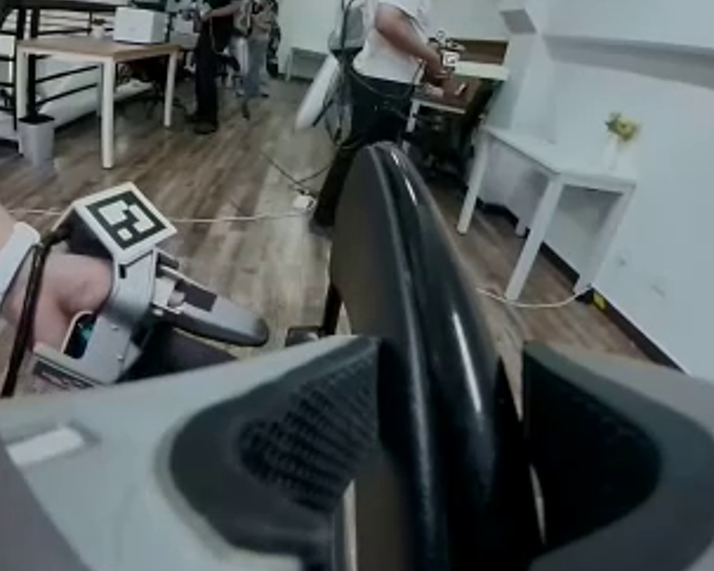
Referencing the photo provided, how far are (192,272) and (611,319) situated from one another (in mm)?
2164

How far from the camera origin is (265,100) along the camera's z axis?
500.4cm

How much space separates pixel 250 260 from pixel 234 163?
1343mm

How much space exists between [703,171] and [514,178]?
1.61 m

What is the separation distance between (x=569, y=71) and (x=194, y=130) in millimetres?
3379

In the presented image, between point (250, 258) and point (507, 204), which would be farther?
point (507, 204)

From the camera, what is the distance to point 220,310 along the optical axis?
310mm

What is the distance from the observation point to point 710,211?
1086mm

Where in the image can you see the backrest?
[411, 366]

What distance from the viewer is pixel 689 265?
123.6cm

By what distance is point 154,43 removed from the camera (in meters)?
2.36

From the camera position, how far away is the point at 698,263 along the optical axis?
118.5cm

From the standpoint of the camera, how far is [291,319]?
1533 millimetres

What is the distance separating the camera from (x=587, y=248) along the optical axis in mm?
1868

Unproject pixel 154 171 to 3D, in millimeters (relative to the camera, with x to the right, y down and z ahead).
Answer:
(-1444, -698, 2356)

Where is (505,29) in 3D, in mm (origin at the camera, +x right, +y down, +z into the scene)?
(1353, -2401, 2576)

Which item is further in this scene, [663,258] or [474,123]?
[474,123]
